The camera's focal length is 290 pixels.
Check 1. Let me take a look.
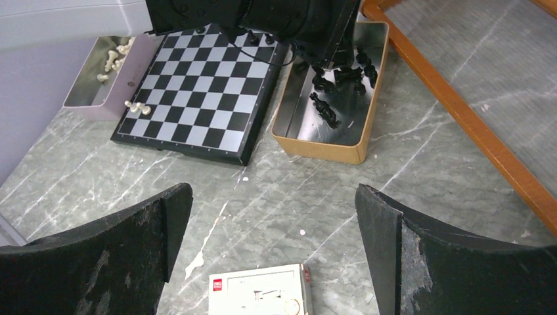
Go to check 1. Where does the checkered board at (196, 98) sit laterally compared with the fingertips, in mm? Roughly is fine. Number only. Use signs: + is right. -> -141
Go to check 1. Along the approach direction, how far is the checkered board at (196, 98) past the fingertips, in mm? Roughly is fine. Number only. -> 299
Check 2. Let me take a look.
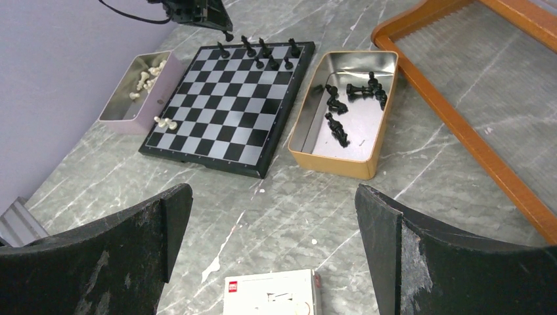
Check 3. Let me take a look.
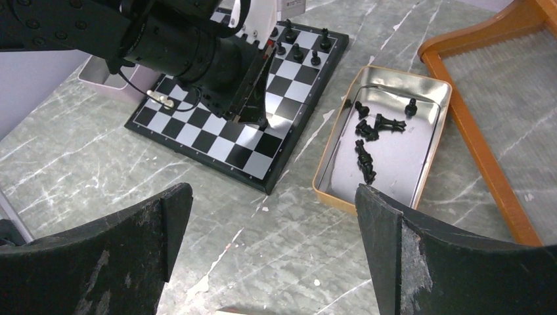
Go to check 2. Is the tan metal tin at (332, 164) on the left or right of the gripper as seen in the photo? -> right
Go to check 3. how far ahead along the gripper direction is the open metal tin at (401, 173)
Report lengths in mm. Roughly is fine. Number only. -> 137
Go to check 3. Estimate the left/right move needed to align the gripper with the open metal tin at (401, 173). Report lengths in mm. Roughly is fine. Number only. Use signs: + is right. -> 157
